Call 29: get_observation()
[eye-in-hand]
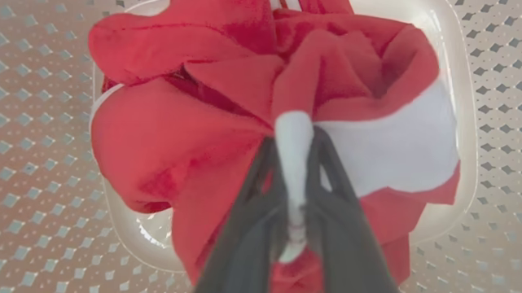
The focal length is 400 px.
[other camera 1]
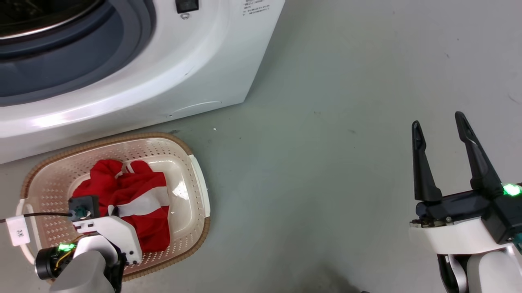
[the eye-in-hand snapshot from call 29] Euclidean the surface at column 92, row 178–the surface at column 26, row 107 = 5.8 centimeters.
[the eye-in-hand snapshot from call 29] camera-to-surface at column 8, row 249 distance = 18.8 centimeters.
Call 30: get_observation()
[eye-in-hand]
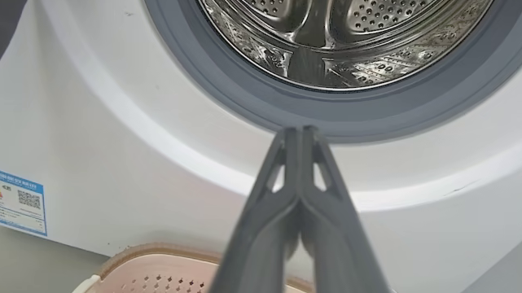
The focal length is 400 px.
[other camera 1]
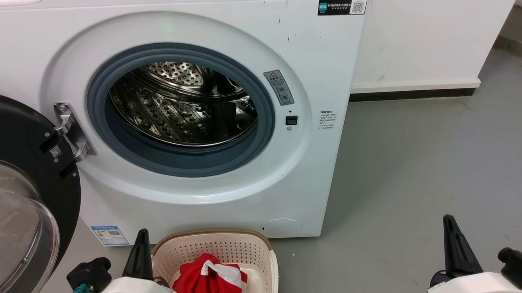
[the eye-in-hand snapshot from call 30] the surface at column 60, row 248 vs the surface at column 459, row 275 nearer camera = The surface at column 459, row 275.
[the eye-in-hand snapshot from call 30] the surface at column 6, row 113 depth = 42.9 centimeters.
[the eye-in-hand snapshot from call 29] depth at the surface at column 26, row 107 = 20.4 centimeters.
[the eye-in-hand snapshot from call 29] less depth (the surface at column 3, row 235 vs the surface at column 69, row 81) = The surface at column 3, row 235.
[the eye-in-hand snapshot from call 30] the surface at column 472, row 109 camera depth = 35.9 centimeters.
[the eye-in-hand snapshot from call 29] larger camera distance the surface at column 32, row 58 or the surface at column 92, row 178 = The surface at column 92, row 178.
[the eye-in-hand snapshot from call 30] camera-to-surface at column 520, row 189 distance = 38.1 centimeters.
